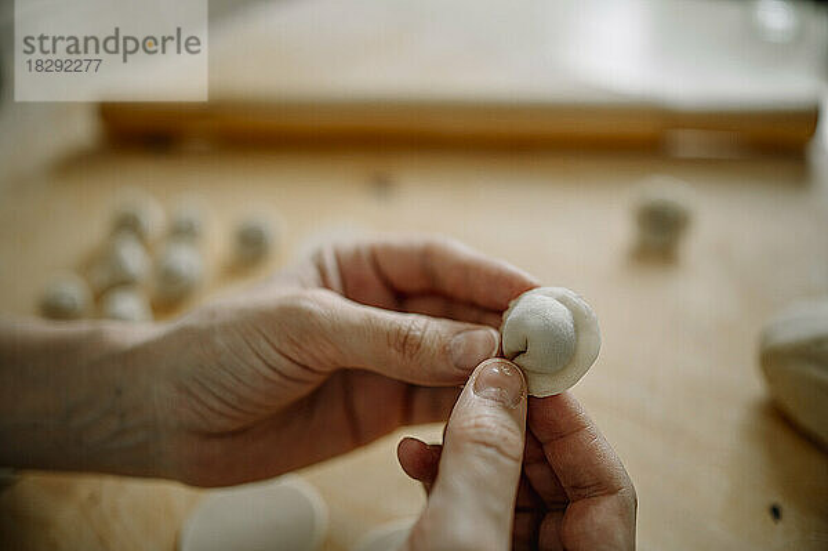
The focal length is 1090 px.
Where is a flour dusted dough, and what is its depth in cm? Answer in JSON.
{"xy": [799, 365], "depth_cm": 49.4}
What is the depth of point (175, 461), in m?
0.48
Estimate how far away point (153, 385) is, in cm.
47.5
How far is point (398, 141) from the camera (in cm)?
69.8
